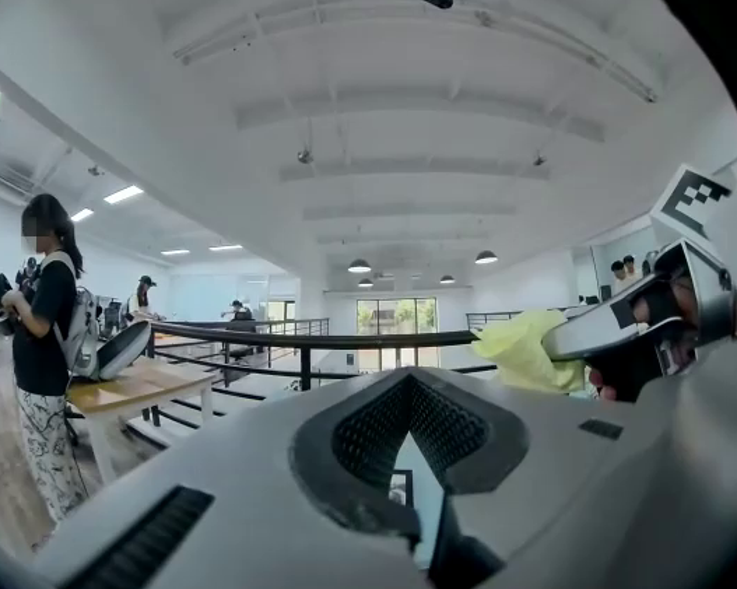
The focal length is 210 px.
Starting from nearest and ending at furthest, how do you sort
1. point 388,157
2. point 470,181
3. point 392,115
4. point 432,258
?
point 392,115
point 388,157
point 470,181
point 432,258

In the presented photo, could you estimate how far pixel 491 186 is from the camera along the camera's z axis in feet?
12.843

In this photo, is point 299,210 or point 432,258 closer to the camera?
point 299,210

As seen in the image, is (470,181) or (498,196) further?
(498,196)

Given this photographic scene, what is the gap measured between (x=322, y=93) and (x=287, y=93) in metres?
0.449

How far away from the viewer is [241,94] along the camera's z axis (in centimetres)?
160.5

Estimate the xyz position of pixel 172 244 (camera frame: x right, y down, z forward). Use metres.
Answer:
(-5.294, -1.194, 4.212)

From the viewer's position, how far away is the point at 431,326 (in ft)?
24.668

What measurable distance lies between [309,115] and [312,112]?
0.052 m

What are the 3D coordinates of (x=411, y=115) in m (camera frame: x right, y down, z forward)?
(0.660, -2.521, 2.307)

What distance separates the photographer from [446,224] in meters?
5.540

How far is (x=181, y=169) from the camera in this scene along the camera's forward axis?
1.363 meters

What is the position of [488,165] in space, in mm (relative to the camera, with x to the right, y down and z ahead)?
(2419, -2452, 3330)

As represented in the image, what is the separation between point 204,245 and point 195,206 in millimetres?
3757

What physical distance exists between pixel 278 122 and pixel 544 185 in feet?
18.036

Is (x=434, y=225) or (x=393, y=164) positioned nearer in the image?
(x=393, y=164)

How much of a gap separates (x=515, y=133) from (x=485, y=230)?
3521 millimetres

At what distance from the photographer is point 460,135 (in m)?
2.650

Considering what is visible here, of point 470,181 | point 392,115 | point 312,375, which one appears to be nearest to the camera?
point 312,375

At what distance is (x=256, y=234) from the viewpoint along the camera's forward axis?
10.184 feet

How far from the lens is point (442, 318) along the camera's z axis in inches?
291.23

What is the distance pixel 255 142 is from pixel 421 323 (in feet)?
23.528

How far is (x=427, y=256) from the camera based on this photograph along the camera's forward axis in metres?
7.341
